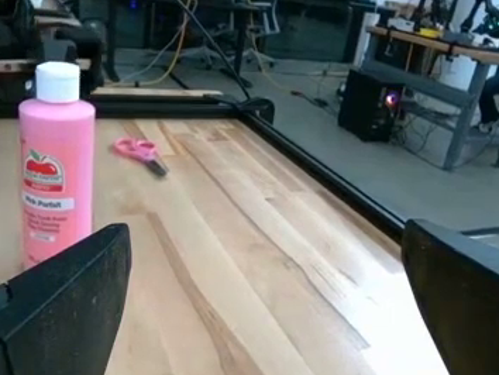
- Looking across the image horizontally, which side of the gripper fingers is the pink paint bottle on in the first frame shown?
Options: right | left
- left
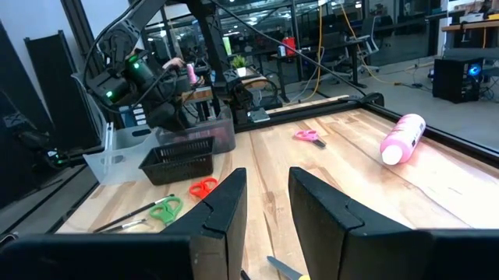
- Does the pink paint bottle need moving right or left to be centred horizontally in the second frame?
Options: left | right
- left
